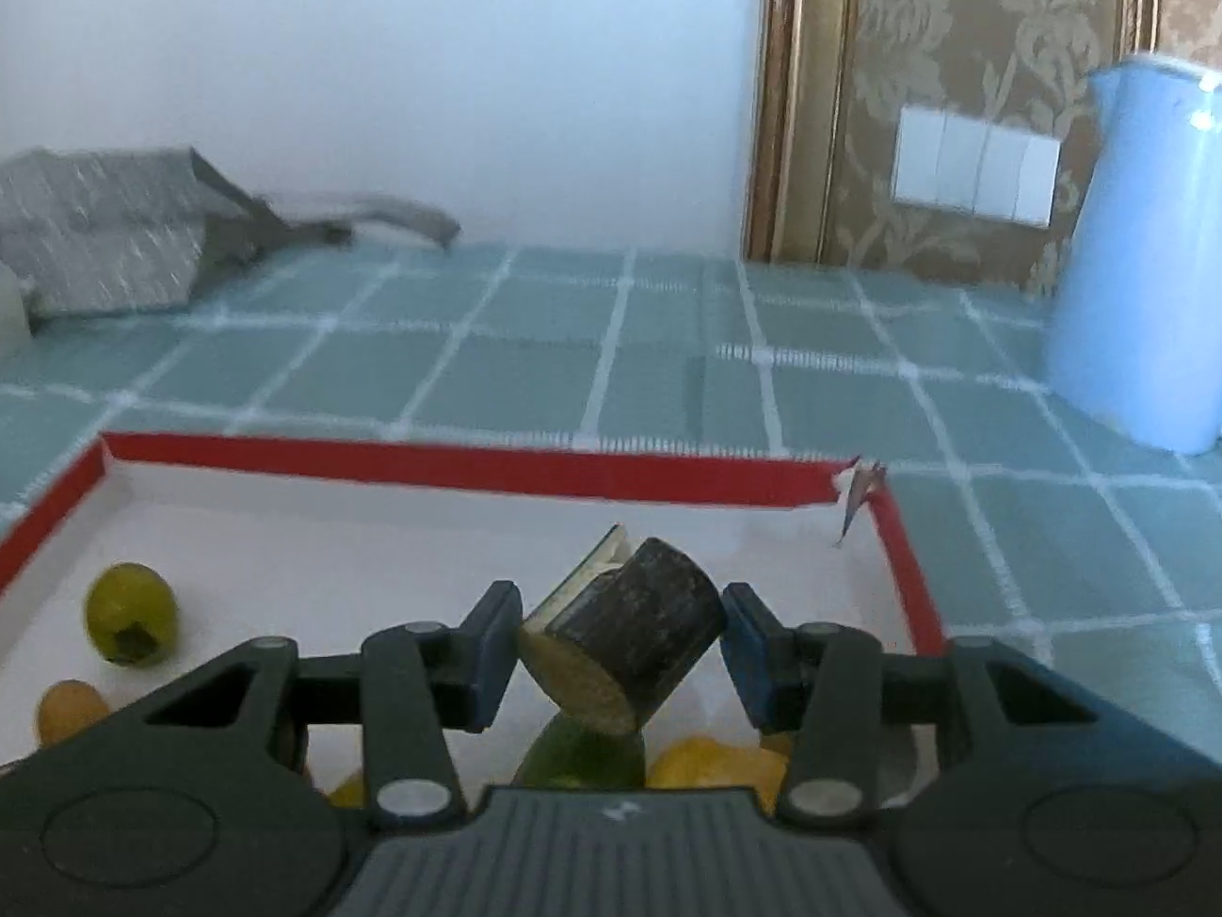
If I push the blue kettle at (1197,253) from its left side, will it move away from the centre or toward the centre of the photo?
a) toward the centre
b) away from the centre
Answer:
b)
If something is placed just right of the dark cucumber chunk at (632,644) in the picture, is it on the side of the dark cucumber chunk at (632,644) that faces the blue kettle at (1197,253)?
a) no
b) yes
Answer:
b)
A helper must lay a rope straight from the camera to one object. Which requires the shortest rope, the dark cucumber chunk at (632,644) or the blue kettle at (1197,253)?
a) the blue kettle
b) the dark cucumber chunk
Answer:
b)
